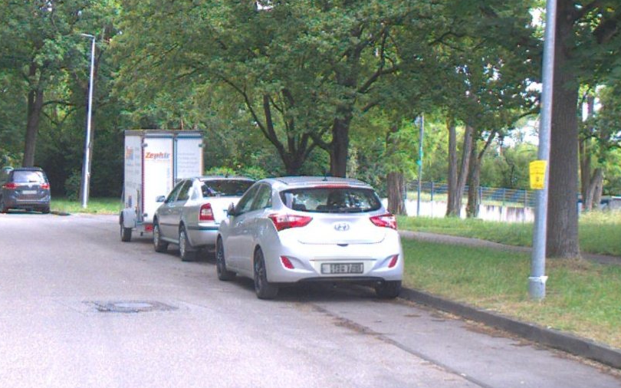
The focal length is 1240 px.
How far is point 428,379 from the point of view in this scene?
973cm

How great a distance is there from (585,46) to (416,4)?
7971mm

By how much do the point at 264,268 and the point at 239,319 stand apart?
2.14 metres

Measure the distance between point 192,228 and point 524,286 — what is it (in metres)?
8.30

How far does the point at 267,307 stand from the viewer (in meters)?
14.4

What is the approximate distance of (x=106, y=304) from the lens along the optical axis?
14310 millimetres

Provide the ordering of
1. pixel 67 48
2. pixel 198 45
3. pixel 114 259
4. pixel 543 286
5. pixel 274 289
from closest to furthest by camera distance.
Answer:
pixel 543 286, pixel 274 289, pixel 114 259, pixel 198 45, pixel 67 48

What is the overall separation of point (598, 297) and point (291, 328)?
3.54 m

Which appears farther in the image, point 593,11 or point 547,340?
point 593,11

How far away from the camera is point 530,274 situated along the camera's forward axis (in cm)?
1615

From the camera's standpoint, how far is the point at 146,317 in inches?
522

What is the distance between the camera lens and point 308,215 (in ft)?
49.4

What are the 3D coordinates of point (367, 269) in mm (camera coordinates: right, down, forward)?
(669, 859, 14984)

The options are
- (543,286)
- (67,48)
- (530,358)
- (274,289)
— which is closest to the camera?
(530,358)

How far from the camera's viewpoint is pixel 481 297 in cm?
1430

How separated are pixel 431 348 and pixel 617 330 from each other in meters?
1.66

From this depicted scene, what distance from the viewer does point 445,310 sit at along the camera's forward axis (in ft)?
46.9

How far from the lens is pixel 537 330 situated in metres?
12.0

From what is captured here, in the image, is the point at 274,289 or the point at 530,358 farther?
the point at 274,289

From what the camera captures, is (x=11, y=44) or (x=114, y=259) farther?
(x=11, y=44)

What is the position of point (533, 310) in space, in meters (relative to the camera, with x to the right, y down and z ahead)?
(2.25, 1.13, 12.95)

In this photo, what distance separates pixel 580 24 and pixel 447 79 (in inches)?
514

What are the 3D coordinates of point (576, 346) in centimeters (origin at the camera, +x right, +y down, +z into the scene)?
(231, 127, 1117)
